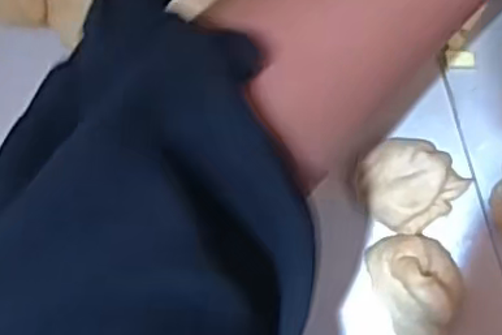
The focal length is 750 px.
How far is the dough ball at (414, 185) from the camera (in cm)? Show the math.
Endpoints: (372, 218), (445, 152)
Physical size ≈ 5.2 cm
Size in the image = √((445 - 372)² + (218 - 152)²) = 98 px
Distance from the camera = focal length × physical size / size in the image = 750 × 5.2 / 98 = 39.8 cm
